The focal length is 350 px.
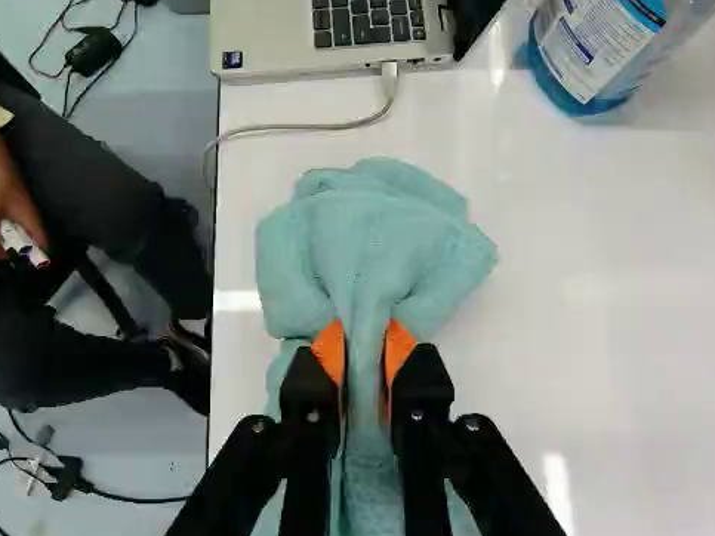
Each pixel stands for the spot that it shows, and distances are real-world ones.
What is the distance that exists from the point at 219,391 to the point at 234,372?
0.058ft

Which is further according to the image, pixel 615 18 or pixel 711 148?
pixel 711 148

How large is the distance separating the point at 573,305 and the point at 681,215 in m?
0.13

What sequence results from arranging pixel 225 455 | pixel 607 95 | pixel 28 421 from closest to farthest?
pixel 225 455 → pixel 607 95 → pixel 28 421

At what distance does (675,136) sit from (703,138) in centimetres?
2.7

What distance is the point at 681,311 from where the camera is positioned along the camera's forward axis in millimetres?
279

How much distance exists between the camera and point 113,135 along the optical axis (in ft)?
3.97

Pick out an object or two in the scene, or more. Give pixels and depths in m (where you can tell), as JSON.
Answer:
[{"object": "green towel", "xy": [370, 231]}, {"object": "bench", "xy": [615, 347], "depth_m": 0.274}, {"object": "laptop", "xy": [261, 9], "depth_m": 0.334}]

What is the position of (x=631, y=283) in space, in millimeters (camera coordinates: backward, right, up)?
(-285, 223, -13)

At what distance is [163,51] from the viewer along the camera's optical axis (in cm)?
127.6

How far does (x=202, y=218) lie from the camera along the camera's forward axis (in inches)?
44.56

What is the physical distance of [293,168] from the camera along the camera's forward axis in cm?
31.1

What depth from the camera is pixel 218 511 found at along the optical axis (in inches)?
3.73

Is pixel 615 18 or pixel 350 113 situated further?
pixel 350 113

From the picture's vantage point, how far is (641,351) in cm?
27.3

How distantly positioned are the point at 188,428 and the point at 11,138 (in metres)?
0.79

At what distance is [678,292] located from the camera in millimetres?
283

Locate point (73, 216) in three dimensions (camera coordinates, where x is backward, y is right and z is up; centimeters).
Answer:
(-53.3, -42.8, 7.7)
